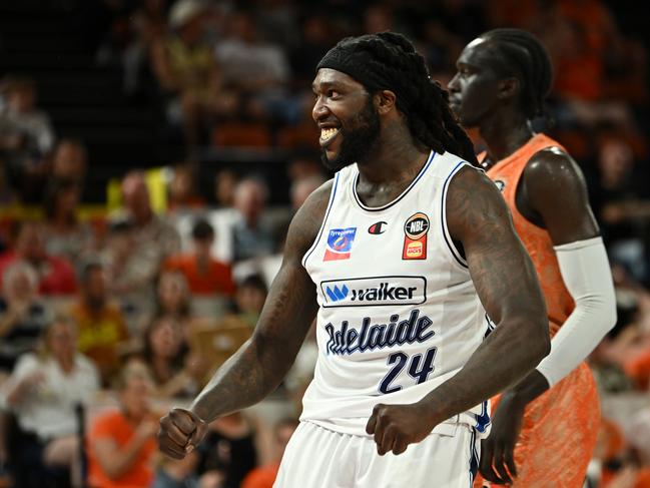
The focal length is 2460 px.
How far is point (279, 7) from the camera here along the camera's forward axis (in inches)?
1160

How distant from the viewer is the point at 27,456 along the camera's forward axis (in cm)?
1656

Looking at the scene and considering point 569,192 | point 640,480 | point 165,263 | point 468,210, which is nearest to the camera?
point 468,210

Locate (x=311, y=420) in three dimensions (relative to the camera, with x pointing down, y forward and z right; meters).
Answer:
(0.49, 6.84, -0.04)

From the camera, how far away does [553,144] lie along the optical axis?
8422 millimetres

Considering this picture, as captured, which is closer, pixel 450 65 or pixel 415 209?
pixel 415 209

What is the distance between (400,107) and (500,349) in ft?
3.92

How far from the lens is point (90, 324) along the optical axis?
740 inches

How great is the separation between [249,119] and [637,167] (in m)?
4.77

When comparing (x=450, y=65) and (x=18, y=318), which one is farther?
(x=450, y=65)

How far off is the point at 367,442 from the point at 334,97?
999 mm

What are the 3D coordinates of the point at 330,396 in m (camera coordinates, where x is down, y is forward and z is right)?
(0.42, 6.80, 0.01)

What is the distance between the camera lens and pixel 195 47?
2680cm

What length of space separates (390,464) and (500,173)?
229cm

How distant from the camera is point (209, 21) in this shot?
28.0m

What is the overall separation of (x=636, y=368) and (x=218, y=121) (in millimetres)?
7429

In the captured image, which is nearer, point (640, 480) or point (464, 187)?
point (464, 187)

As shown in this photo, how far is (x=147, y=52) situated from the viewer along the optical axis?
27.3 metres

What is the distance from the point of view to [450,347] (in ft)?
21.5

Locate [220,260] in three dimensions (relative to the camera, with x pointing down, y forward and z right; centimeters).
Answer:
(14, 2211, -94)

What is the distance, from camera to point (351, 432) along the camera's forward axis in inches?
259

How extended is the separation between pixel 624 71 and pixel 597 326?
81.1 feet

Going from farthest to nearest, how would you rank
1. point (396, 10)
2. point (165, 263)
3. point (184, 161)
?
point (396, 10), point (184, 161), point (165, 263)
